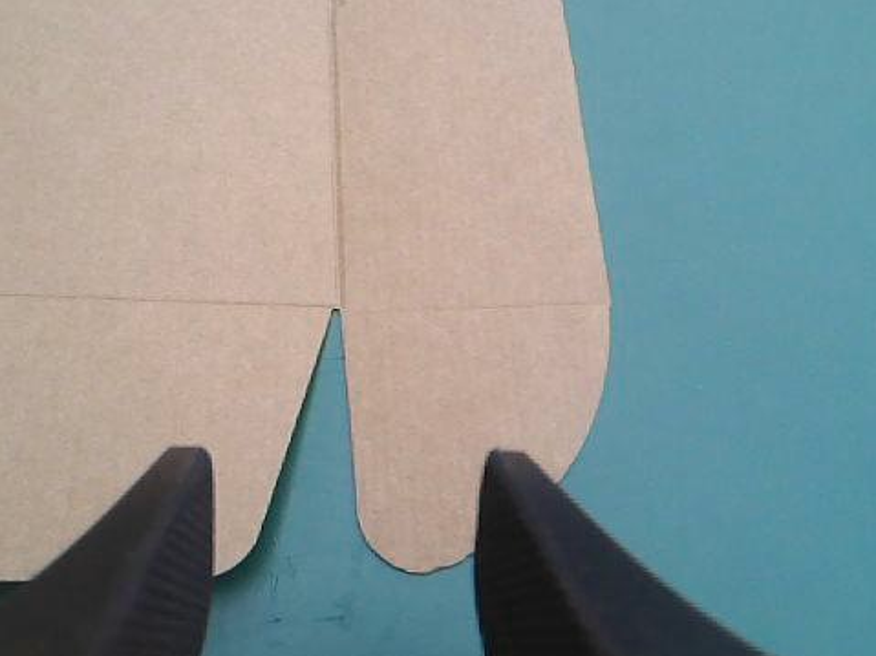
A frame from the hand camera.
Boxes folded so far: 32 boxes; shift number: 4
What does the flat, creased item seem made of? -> Cardboard
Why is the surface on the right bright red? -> It's not red; it's teal blue
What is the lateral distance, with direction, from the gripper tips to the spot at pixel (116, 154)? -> 8.8cm to the left
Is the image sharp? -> Slightly soft and grainy
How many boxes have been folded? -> So far, 32 boxes have been folded.
